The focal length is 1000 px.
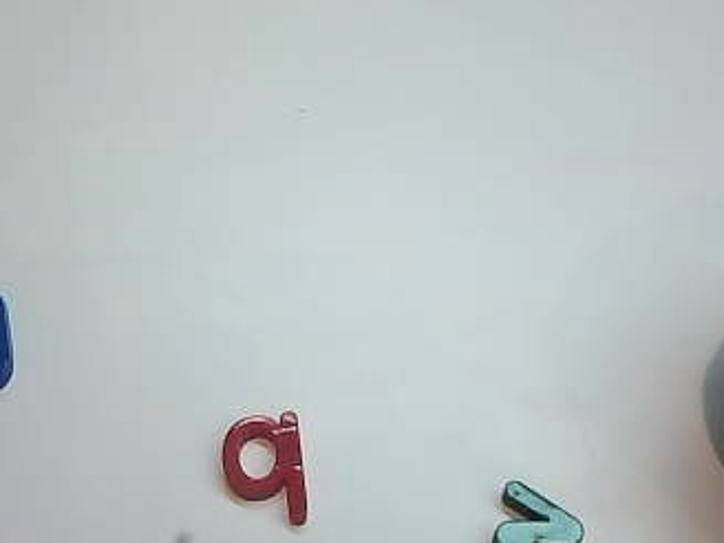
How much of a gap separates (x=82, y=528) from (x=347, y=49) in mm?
204

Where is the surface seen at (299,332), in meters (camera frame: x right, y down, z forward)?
(-0.020, 0.019, 0.319)

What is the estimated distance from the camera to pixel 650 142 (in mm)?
370

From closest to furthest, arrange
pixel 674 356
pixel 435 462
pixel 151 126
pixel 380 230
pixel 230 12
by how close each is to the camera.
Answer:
pixel 435 462
pixel 674 356
pixel 380 230
pixel 151 126
pixel 230 12

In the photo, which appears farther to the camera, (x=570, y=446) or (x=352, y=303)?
(x=352, y=303)

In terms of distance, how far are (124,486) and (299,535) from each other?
0.169 ft

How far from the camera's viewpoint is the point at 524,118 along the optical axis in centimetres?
37.4

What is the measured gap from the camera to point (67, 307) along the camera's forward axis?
32.1 centimetres

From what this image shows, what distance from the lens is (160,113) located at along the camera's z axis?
36.8cm

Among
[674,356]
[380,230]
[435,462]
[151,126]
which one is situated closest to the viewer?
[435,462]

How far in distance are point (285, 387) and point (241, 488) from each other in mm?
35

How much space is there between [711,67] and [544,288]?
0.131m

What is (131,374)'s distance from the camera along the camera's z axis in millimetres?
309

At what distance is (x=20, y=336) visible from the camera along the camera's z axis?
315mm

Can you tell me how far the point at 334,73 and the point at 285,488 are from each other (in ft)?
0.547

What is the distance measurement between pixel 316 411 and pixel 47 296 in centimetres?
9.5

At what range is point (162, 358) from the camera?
0.313m

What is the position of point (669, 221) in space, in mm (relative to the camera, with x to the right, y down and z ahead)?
(107, -17, 350)

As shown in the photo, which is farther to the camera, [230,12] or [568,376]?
[230,12]

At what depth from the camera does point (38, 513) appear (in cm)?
28.5

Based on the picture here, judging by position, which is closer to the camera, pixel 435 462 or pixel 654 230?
pixel 435 462

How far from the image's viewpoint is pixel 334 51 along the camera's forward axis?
1.279ft

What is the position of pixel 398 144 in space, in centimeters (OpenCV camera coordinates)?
(1.3, -4.6, 36.5)
